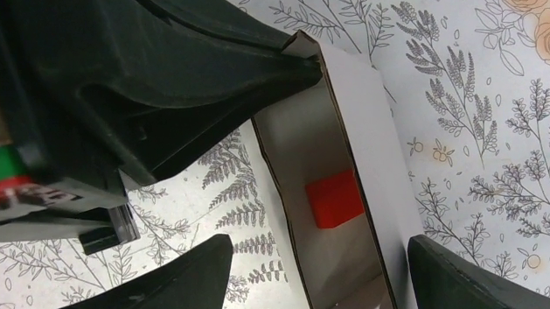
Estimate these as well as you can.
(1) If the end effector travels 10 centimetres straight along where it's pointed, does it stop short of the paper box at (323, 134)? Yes or no?
Solution: no
(2) How far would the fingers have to move in a straight line to touch the small red block?
Solution: 4.4 centimetres
